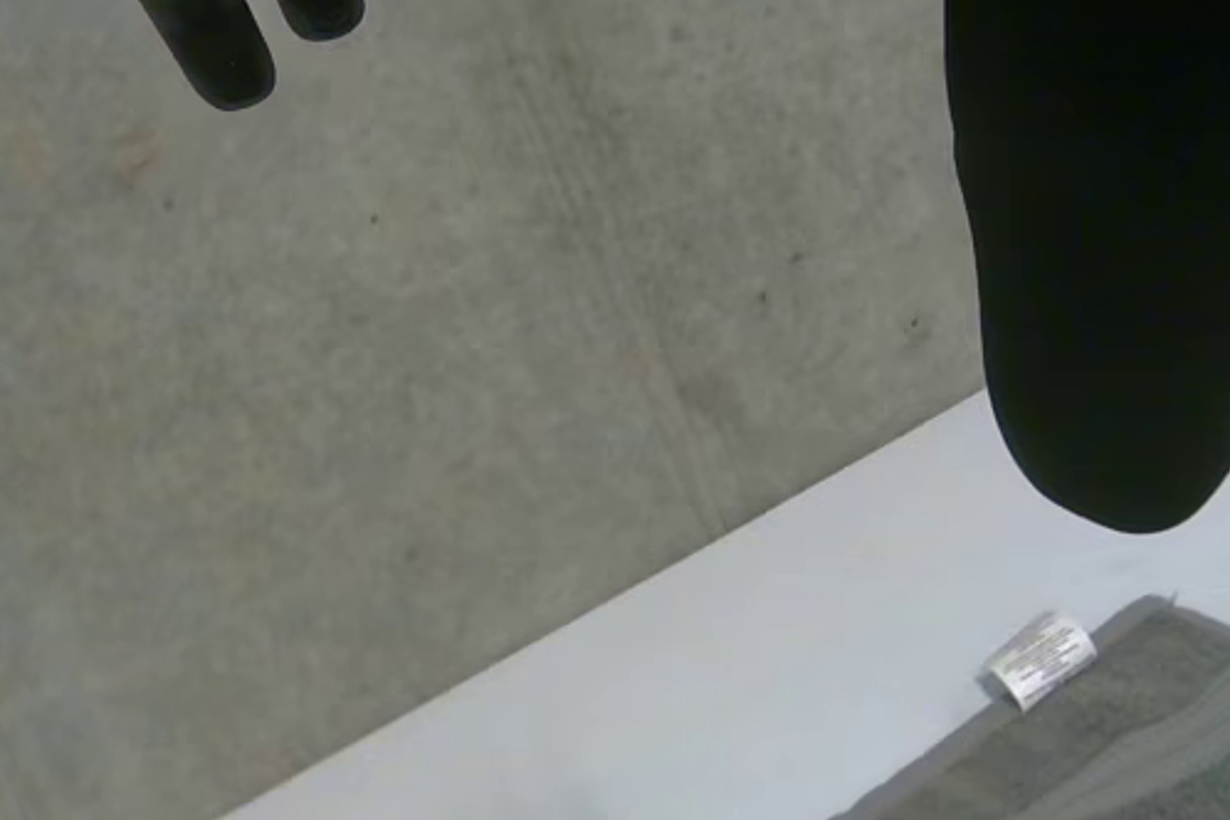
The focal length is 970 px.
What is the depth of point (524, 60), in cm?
64.9
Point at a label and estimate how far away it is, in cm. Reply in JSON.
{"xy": [1041, 655], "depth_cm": 45.4}
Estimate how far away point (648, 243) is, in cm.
69.0
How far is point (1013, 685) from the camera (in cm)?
44.5
